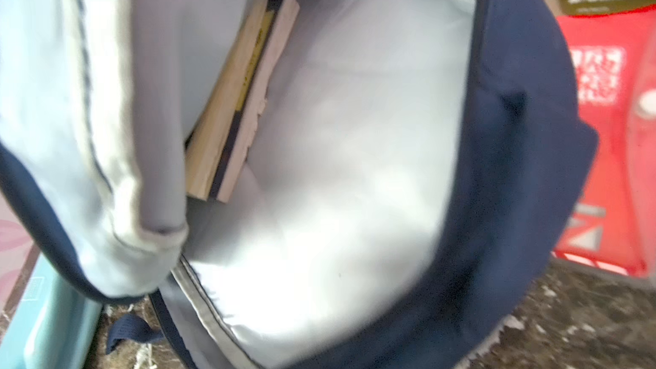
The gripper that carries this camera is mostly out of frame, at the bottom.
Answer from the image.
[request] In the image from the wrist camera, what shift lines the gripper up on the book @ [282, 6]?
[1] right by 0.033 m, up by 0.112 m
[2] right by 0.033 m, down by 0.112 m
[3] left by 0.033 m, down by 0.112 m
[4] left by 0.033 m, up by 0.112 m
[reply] [4] left by 0.033 m, up by 0.112 m
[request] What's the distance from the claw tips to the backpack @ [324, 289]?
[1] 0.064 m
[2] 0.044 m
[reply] [2] 0.044 m
